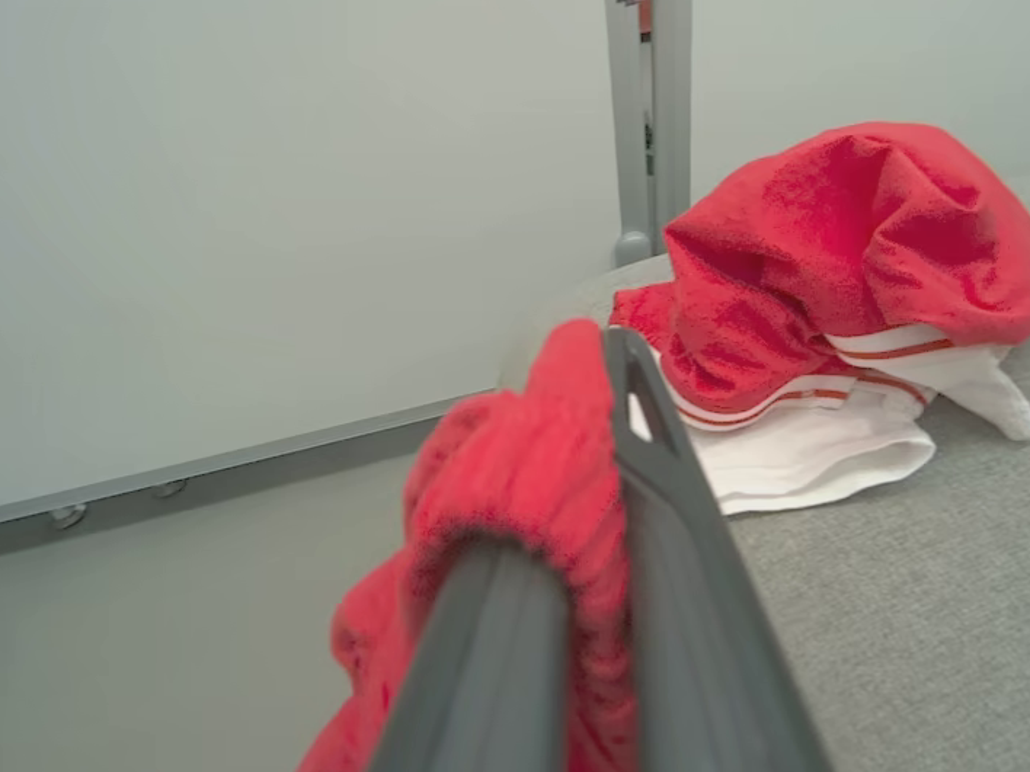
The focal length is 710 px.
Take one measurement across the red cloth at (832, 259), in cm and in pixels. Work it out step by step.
Real size ~ 19.1 cm
Opposite edges: (612, 313), (1026, 212)
Size in pixels = sqrt((1026 - 612)**2 + (313 - 212)**2) = 426 px
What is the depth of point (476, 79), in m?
0.637
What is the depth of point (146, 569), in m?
0.719
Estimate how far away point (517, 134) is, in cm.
67.0
